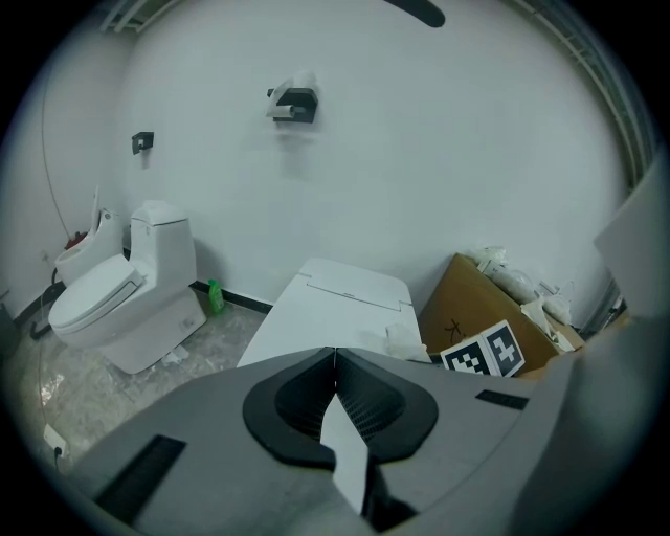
**Question:** Depth order question: does the lid at (325, 309) come after the cloth at (403, 340) going away from the camera? Format: JSON
**Answer:** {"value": true}

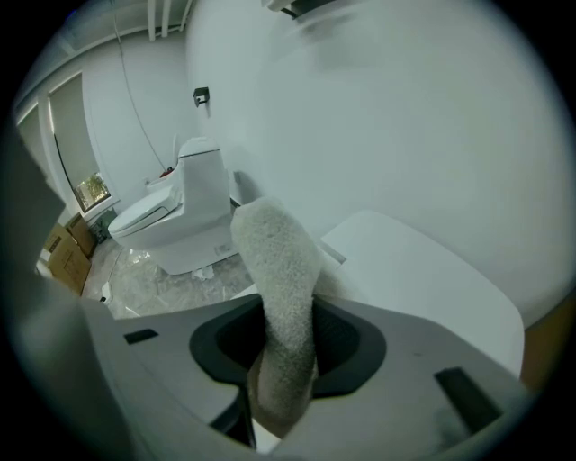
**Question:** Depth order question: does point (346, 142) come after the cloth at (279, 269) going away from the camera? Format: JSON
**Answer:** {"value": true}

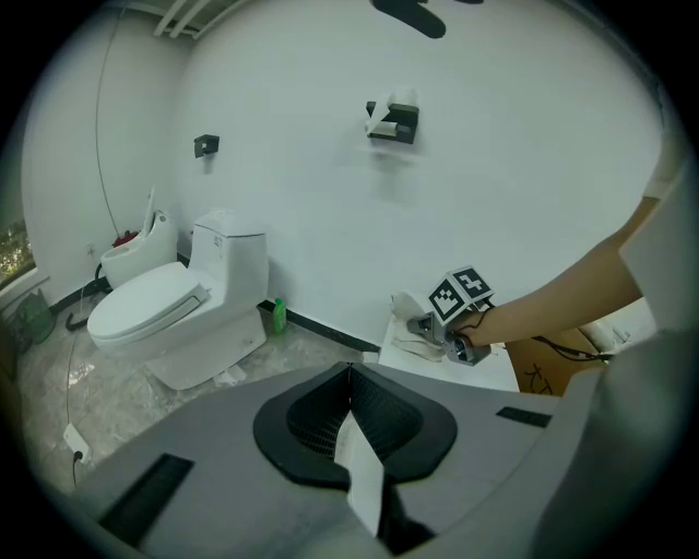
**Question:** Depth order question: does point (281, 201) come after point (428, 176) going away from the camera? Format: JSON
**Answer:** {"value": true}

